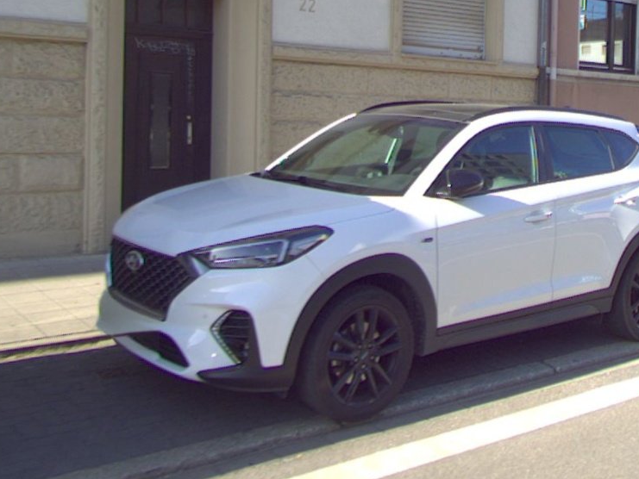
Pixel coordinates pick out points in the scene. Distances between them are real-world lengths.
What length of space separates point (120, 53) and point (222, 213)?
456 centimetres

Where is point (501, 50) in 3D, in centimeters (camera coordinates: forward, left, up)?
(1117, -246, 245)

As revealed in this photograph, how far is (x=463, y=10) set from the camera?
11.0m

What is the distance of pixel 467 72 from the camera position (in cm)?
1099

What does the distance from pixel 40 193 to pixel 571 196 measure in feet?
16.7

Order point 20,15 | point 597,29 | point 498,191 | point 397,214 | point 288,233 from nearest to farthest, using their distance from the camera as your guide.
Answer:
point 288,233 < point 397,214 < point 498,191 < point 20,15 < point 597,29

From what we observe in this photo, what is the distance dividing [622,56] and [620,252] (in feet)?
28.3

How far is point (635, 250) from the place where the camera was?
595 centimetres

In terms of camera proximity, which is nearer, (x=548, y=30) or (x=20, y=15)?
(x=20, y=15)

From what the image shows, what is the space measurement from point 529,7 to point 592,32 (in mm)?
2141

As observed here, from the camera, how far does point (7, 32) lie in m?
7.88

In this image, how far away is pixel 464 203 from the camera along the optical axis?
4.95 m

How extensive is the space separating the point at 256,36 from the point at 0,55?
2582 mm

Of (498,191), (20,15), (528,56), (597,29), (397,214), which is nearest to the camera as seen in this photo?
(397,214)

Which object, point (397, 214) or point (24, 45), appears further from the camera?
point (24, 45)

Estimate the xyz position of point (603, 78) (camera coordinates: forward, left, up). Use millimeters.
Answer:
(12536, -4356, 2340)

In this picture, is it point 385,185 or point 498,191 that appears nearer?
point 385,185

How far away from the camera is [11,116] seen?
26.4 feet

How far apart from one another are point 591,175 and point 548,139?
44 cm

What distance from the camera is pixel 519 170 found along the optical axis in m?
5.59

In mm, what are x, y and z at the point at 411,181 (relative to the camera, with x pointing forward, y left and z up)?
(4880, -540, 320)

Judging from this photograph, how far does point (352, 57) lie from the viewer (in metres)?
9.88

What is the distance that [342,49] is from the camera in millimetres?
9822
